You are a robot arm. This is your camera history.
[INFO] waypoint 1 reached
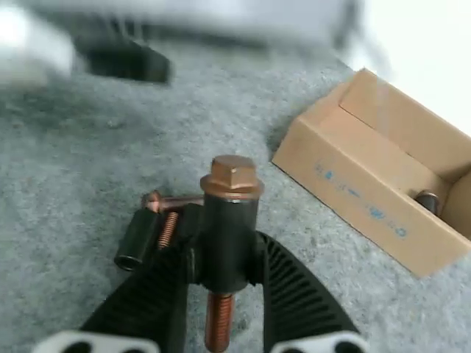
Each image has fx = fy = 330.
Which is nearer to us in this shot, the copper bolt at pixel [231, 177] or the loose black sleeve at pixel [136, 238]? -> the copper bolt
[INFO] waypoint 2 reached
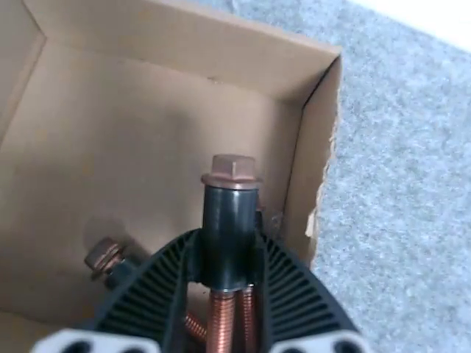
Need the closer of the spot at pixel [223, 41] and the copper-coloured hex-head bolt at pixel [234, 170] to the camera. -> the copper-coloured hex-head bolt at pixel [234, 170]
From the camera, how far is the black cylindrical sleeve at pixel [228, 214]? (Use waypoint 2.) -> 4 in
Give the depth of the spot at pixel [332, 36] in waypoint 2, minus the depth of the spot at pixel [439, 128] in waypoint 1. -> -5 in
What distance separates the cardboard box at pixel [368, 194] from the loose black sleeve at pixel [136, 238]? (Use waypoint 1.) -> 6 in
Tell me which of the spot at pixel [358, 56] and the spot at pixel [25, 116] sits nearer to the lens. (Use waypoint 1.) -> the spot at pixel [25, 116]
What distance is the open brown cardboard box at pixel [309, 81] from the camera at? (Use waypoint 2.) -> 7 in
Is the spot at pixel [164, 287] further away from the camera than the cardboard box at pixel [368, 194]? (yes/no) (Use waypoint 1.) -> no
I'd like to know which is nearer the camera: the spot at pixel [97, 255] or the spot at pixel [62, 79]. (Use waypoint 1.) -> the spot at pixel [97, 255]
